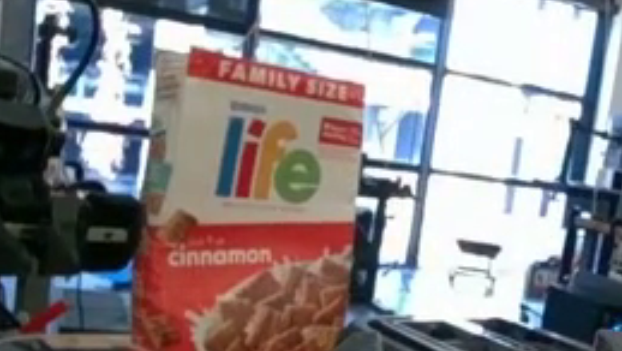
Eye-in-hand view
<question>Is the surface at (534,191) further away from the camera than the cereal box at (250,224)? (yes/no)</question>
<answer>yes</answer>
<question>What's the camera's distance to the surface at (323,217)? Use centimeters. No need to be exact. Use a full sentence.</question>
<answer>Seen from the camera, the surface at (323,217) lies at a depth of 76 cm.</answer>
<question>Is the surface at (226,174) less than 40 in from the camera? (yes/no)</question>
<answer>yes</answer>
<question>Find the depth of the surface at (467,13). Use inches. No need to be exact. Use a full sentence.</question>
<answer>From the viewpoint of this photo, the surface at (467,13) is 221 in away.</answer>
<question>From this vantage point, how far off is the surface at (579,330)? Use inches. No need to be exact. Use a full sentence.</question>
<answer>The distance from the camera to the surface at (579,330) is 149 in.</answer>
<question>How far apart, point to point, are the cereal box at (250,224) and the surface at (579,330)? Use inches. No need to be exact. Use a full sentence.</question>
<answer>Between the cereal box at (250,224) and the surface at (579,330), the distance is 137 in.</answer>
